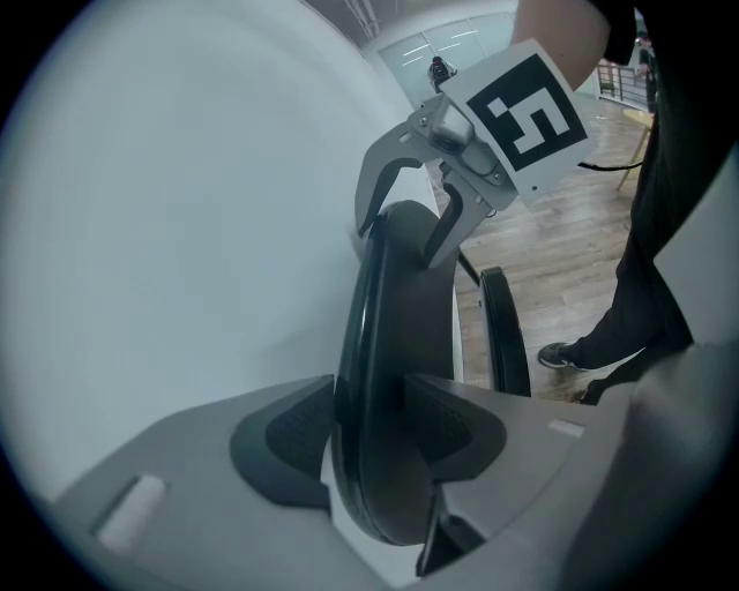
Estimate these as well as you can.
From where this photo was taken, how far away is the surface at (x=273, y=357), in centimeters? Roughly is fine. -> It's 10 cm away.
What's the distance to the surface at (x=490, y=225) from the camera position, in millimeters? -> Roughly 1140 mm from the viewpoint.
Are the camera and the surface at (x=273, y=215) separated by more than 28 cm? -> Nope
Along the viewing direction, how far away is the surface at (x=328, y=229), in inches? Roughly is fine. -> It's roughly 7 in from the lens.
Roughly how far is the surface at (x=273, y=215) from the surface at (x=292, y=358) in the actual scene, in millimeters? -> I'd say 106 mm.
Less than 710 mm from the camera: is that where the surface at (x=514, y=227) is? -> Nope
